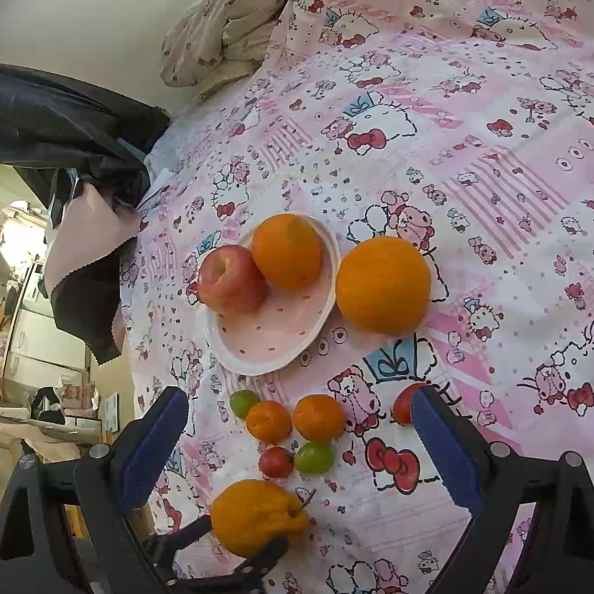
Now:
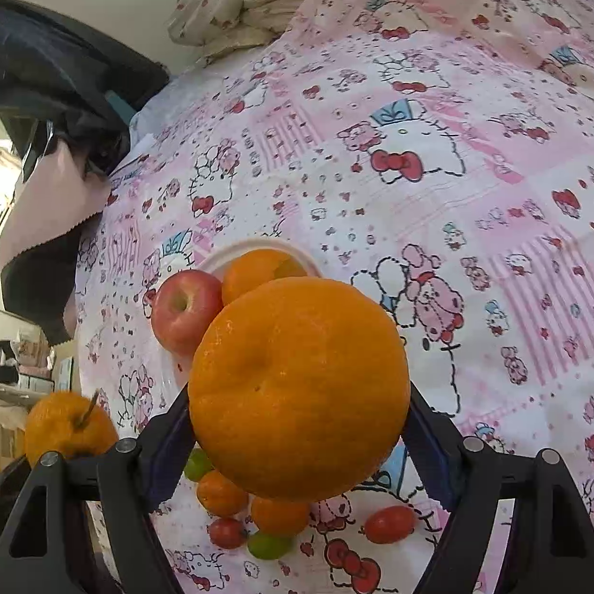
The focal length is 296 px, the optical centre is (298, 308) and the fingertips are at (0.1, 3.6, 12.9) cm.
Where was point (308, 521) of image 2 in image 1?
[345, 427]
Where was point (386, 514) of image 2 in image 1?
[407, 391]
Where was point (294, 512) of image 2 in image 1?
[333, 420]
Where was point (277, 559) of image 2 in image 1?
[323, 476]
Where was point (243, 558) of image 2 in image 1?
[294, 485]
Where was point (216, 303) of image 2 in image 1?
[249, 263]
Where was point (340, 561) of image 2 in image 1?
[380, 461]
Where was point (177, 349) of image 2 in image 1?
[223, 303]
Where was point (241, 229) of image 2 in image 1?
[260, 217]
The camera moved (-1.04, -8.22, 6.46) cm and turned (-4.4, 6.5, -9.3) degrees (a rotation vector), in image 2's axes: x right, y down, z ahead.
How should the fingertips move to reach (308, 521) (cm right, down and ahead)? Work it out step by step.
Same point in image 1: (345, 427)
Lens distortion: too large to triangulate
Estimated depth ≈ 18.7 cm
Right of the camera ≈ 0.7 cm
Down from the camera ≈ 16.6 cm
From the fingertips = (right, down, depth) − fingertips = (0.7, 16.6, 18.7) − (0.1, 3.6, 12.9) = (0.6, 13.0, 5.8) cm
Between the fingers? no
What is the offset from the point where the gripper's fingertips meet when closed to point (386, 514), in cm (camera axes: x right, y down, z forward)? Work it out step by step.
Same point in image 1: (407, 391)
Lens distortion: too large to triangulate
Estimated depth ≈ 16.0 cm
Right of the camera ≈ 6.0 cm
Down from the camera ≈ 14.1 cm
From the fingertips = (right, down, depth) − fingertips = (6.0, 14.1, 16.0) − (0.1, 3.6, 12.9) = (5.9, 10.5, 3.1) cm
Between the fingers? no
